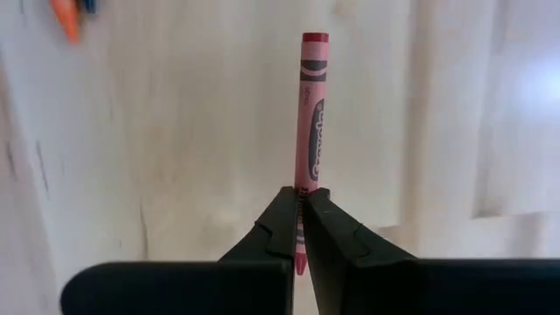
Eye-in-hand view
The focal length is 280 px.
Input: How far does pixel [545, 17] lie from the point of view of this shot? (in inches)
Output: 5.3 inches
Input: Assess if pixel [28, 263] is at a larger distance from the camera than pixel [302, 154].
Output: yep
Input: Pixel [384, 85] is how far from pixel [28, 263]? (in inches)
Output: 7.5 inches
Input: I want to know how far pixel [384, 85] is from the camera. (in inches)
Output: 5.3 inches
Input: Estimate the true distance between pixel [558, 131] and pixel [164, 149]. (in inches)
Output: 8.0 inches
